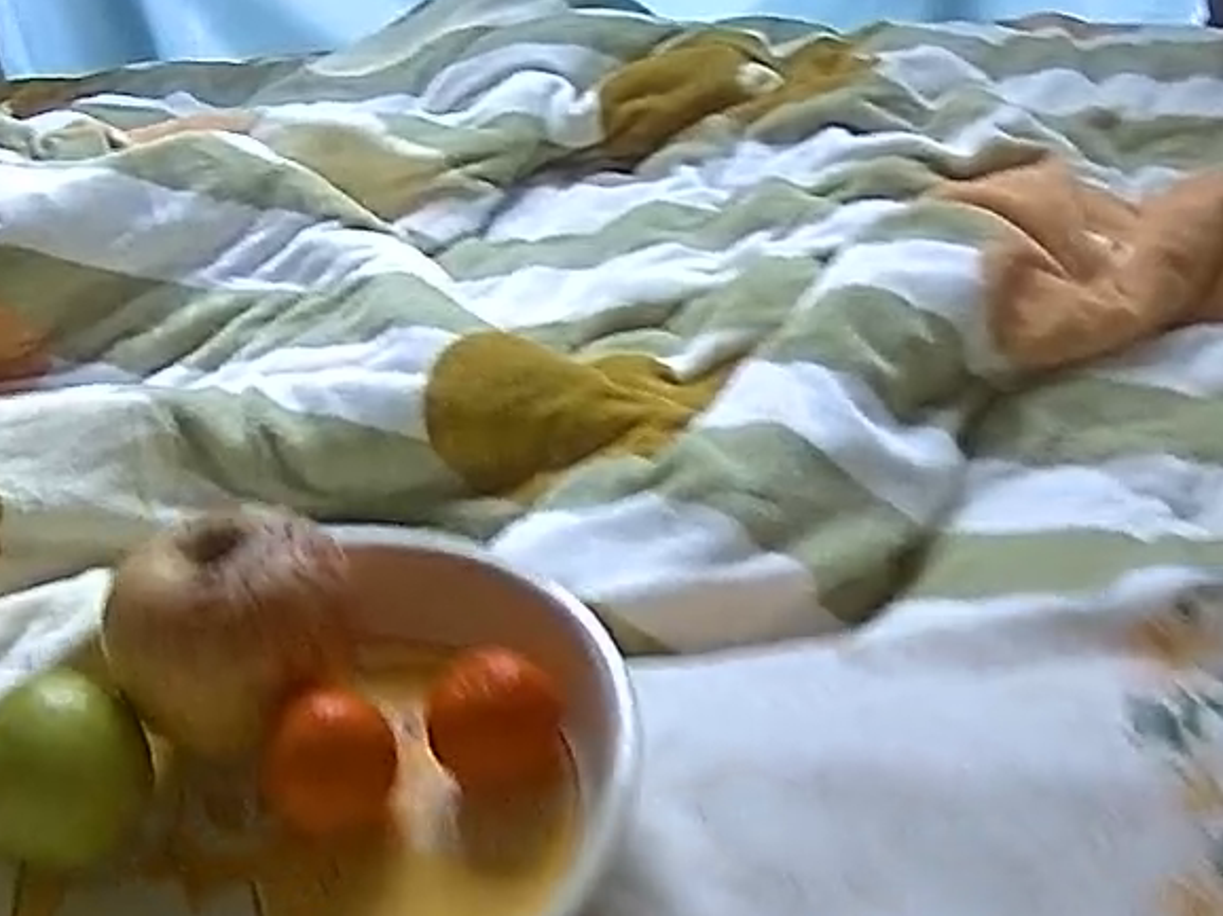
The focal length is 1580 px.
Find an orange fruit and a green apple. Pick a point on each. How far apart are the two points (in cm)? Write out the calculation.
Orange fruit: at (329, 749), depth ≈ 37.9 cm
Green apple: at (58, 768), depth ≈ 36.7 cm
Gap in the image plane ≈ 7.2 cm
Depth gap = 37.9 − 36.7 = 1.2 cm
Distance = √(gap in the image plane² + depth gap²) = √(7.2² + 1.2²) = 7.3 cm
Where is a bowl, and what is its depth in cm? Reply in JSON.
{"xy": [422, 587], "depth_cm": 44.1}
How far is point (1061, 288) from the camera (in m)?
0.881
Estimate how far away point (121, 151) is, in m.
1.060
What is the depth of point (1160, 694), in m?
0.425
